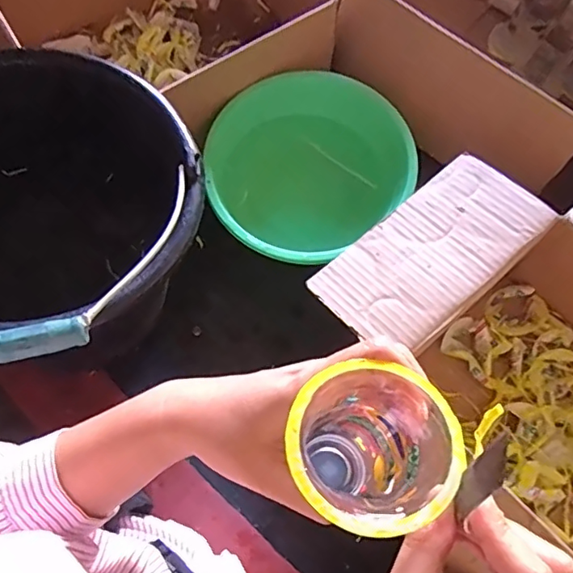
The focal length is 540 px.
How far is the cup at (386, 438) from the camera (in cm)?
28.4
